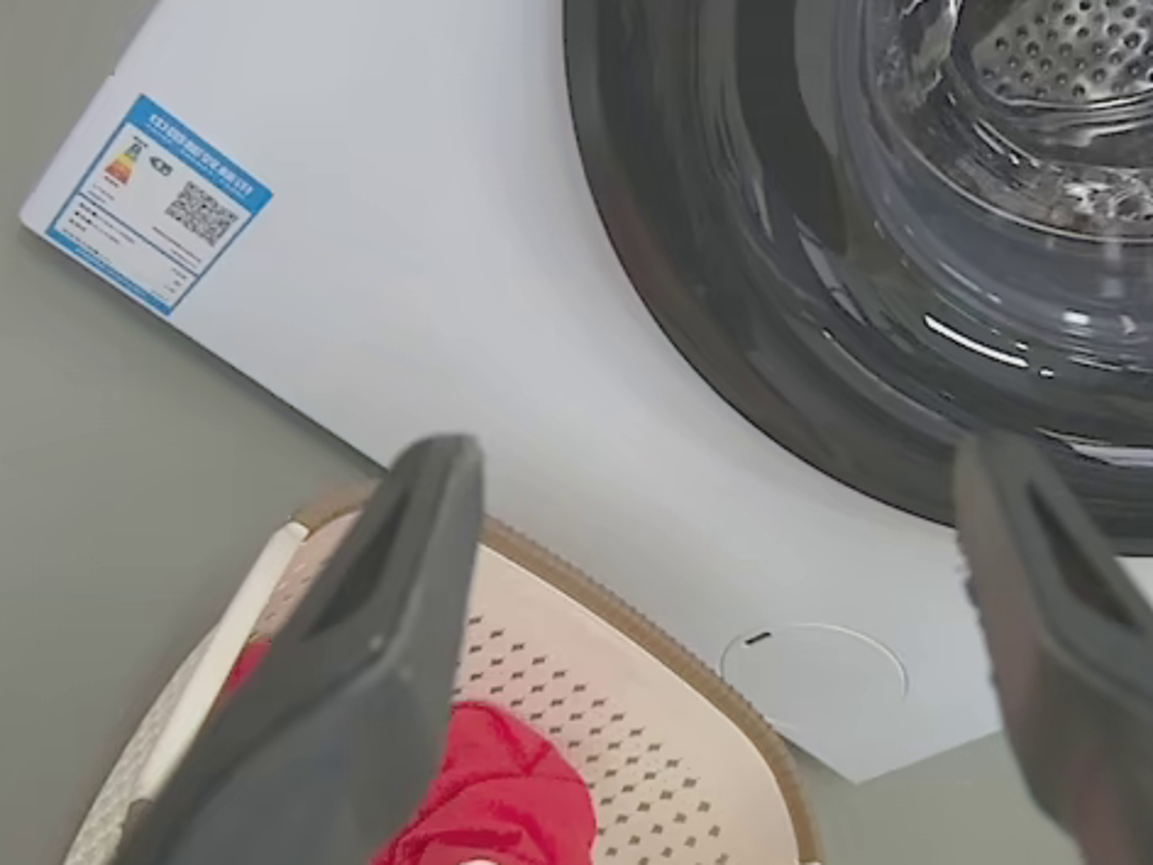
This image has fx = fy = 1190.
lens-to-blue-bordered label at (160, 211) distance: 0.558 metres.
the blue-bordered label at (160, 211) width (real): 0.069 metres.
